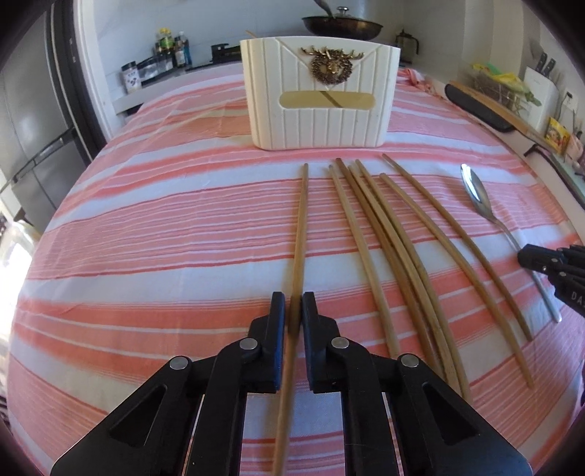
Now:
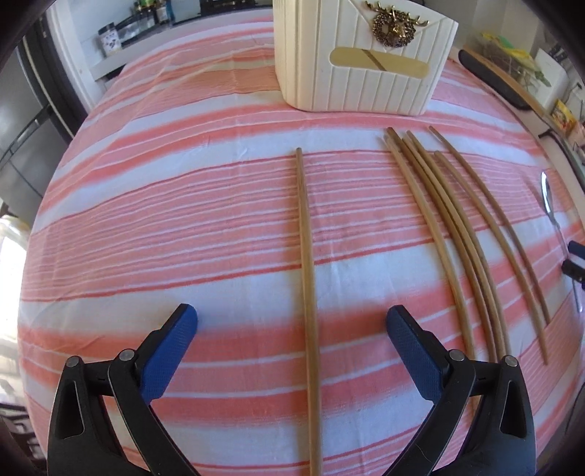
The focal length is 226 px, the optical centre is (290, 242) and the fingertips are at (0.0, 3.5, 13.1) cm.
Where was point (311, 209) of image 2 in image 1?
[245, 223]
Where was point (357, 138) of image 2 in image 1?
[302, 169]
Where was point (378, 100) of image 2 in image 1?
[330, 135]
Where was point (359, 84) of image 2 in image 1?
[309, 123]
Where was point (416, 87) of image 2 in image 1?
[366, 118]
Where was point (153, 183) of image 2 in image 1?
[141, 202]
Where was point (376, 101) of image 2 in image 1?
[329, 137]
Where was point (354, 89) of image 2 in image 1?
[306, 127]
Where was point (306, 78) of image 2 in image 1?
[262, 122]
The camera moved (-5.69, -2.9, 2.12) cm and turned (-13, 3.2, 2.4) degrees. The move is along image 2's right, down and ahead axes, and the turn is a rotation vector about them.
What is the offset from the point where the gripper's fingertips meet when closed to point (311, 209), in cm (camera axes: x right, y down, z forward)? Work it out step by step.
Same point in image 1: (245, 223)
Lens distortion: small
Without the rotation = (245, 223) rotated by (13, -3.2, -2.4) degrees = (227, 171)
Disparity in x = 227 - 311 = -84 px
Pixels from centre = 227 - 290 = -63 px
Depth = (focal length * move right - pixels from centre * move ahead) / disparity = (226 * (-5.69) - (-63) * 2.12) / (-84) = (-1285.94 - (-133.56)) / (-84) = -1152.38 / (-84) = 13.7 cm
Right of the camera = (x - centre x) * depth / focal length = (311 - 290) * 13.7 / 226 = 1.3 cm
Down from the camera = (y - centre y) * depth / focal length = (209 - 242) * 13.7 / 226 = -2.0 cm
Offset = (right, down, depth) - fingertips = (1.3, -2.0, 13.7) - (0.0, 3.5, 13.1) = (1.3, -5.5, 0.6) cm
Between the fingers? no
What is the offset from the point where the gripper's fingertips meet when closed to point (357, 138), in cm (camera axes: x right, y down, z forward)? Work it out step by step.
Same point in image 1: (302, 169)
Lens distortion: too large to triangulate
Depth by eye ≈ 16.4 cm
Right of the camera ≈ 5.4 cm
Down from the camera ≈ -8.4 cm
Offset = (right, down, depth) - fingertips = (5.4, -8.4, 16.4) - (0.0, 3.5, 13.1) = (5.4, -11.9, 3.3) cm
Between the fingers? no
